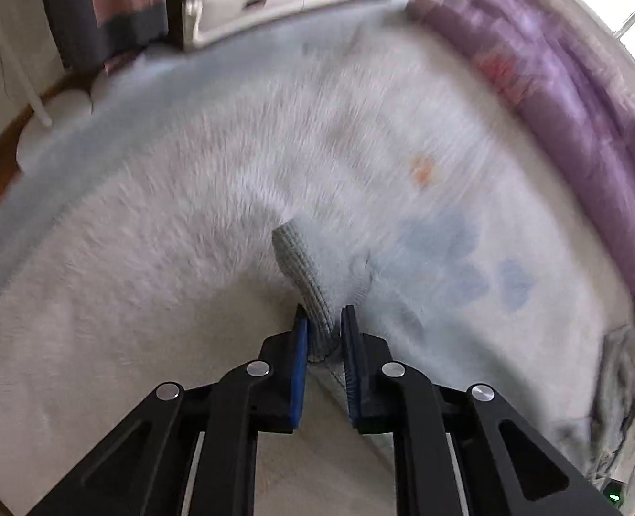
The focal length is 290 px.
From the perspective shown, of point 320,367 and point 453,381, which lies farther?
point 453,381

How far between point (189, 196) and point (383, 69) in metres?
0.27

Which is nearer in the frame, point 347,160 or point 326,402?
point 326,402

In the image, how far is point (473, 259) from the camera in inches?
10.14

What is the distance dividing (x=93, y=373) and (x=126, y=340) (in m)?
0.04

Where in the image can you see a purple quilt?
(577,122)

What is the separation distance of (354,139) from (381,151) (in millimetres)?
28

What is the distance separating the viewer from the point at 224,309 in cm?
19.1

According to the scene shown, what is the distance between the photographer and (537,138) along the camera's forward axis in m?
0.35

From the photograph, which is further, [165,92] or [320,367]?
[165,92]

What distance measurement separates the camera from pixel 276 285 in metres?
0.20

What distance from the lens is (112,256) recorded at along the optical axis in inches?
6.98

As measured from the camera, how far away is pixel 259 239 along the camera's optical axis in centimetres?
20.9

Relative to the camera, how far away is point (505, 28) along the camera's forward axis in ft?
1.04

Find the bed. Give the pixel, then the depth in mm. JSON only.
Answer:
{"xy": [420, 89], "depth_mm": 302}

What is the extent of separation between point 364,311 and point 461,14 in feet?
1.64

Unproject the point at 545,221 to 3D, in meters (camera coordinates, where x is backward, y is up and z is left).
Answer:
(-0.312, 0.044, -0.314)

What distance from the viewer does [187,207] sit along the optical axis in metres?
0.20

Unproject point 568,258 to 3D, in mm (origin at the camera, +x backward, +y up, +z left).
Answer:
(-312, -9, -367)
